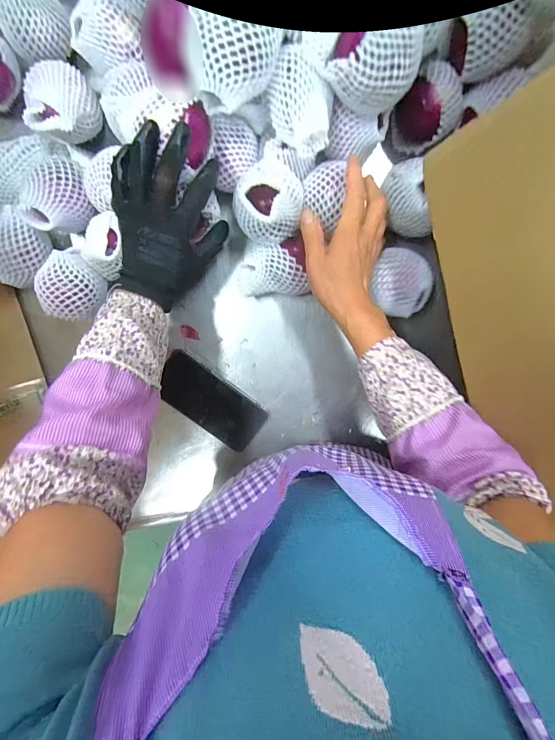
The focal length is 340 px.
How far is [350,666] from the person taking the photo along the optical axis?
14.8 centimetres

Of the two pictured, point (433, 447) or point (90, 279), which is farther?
point (90, 279)

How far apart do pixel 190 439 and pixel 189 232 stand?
0.978 ft

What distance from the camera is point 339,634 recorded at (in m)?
0.163

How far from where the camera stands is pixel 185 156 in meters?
0.344

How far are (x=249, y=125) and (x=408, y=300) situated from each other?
0.908ft

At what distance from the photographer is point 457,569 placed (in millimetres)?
186

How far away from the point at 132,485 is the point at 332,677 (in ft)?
0.878

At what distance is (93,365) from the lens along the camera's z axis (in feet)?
1.108

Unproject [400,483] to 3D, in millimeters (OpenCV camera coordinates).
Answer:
(96, 89, 266)

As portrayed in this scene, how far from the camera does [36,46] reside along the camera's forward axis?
0.401 m

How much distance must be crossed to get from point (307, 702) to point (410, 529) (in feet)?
0.361

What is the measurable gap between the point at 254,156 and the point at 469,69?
9.67 inches

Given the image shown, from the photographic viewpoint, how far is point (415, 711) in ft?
0.435

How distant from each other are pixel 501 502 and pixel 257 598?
0.736 feet

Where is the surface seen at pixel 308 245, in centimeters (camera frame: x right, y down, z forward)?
(3.4, -13.6, 37.2)

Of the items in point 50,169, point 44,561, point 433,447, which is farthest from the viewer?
point 50,169

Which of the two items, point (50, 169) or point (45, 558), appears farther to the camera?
point (50, 169)

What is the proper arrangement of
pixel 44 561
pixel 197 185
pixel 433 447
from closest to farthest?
pixel 44 561
pixel 433 447
pixel 197 185

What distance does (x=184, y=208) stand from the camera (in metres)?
0.362

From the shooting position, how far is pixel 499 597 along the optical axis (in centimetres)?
17.6

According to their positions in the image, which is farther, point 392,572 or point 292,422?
point 292,422

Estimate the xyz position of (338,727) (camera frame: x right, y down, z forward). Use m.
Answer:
(0.023, 0.136, 0.130)
